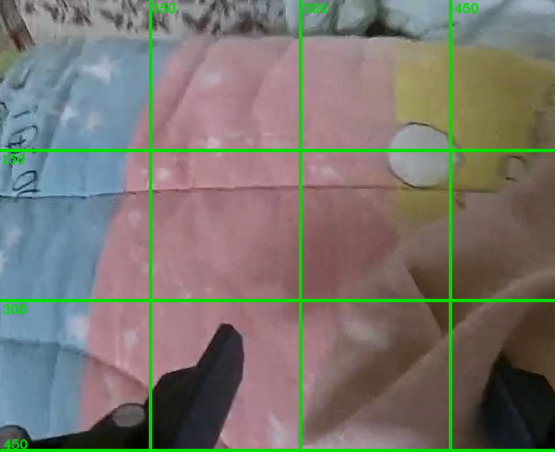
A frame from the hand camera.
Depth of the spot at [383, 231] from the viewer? approx. 16.2 centimetres
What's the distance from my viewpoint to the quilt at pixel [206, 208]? approx. 17.1 centimetres
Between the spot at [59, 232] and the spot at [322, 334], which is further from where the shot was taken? the spot at [59, 232]
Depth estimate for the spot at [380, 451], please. approx. 9.6 centimetres
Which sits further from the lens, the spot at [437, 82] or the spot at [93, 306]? the spot at [437, 82]
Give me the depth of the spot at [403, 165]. approx. 17.3 centimetres
